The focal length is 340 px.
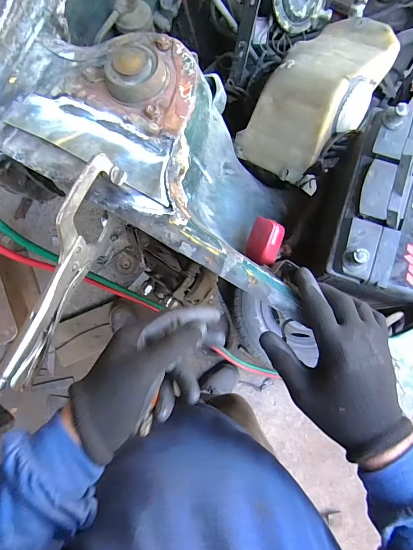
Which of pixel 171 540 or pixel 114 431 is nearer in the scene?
pixel 171 540

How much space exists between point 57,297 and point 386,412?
34.6 cm

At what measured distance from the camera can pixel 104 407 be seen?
0.929 feet

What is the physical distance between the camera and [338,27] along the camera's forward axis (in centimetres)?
54.8

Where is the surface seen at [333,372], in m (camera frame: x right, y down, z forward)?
(0.120, 0.092, 0.324)

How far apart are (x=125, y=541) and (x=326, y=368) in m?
0.22

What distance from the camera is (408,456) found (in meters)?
0.31

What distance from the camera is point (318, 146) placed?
482 millimetres

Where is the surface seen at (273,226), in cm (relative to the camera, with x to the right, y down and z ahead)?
(9.0, -6.4, 46.0)

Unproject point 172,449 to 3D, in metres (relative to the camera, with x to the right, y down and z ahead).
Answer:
(-0.035, 0.180, 0.355)

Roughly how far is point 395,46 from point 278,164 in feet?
0.77

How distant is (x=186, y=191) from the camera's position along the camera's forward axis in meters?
0.43

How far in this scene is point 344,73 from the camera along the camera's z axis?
1.493 feet

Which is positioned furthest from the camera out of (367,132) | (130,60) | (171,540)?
(367,132)

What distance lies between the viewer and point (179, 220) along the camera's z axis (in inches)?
14.91

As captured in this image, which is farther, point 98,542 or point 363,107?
point 363,107

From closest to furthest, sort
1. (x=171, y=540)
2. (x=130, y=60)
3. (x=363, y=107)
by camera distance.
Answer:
(x=171, y=540)
(x=130, y=60)
(x=363, y=107)

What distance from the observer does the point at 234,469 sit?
0.33 metres

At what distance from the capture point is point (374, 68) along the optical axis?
1.608 feet

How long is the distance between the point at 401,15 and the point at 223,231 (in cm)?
53.2

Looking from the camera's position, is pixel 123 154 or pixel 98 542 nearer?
pixel 98 542

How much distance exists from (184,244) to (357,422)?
9.50 inches

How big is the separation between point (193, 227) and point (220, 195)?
0.15 meters
